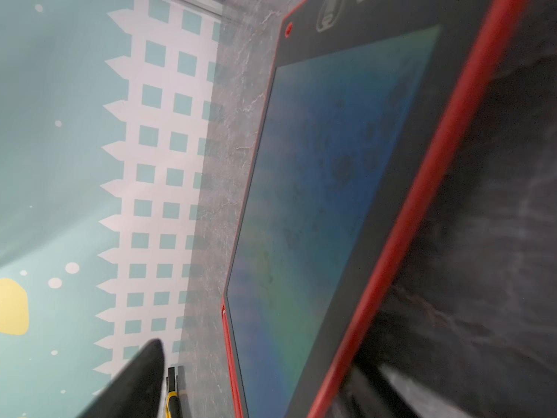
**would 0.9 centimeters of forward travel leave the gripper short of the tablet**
yes

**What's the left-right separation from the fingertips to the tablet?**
right 3.7 centimeters

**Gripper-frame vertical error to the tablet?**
up 9.1 centimeters

